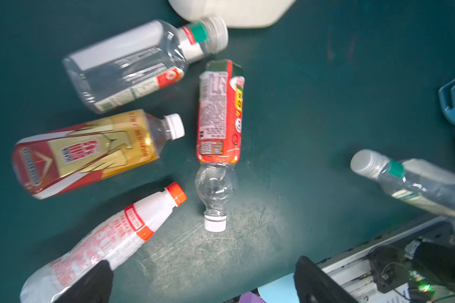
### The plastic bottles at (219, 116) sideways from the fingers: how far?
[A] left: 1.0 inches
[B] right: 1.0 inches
B

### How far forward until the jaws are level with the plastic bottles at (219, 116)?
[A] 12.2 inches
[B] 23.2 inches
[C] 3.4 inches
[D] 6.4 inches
D

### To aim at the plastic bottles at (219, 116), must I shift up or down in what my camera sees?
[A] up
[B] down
A

